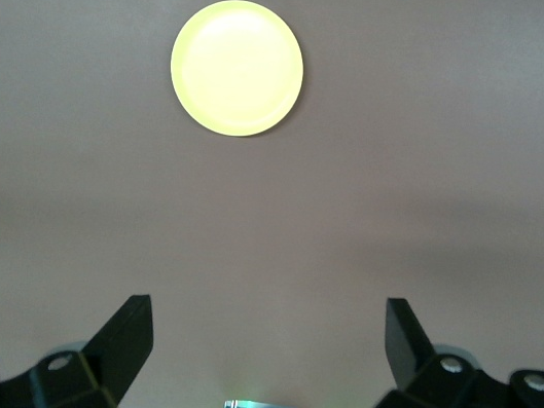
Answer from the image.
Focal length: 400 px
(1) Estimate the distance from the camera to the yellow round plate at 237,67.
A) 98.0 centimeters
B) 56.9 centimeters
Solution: B
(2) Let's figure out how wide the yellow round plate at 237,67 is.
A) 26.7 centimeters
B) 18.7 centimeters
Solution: B
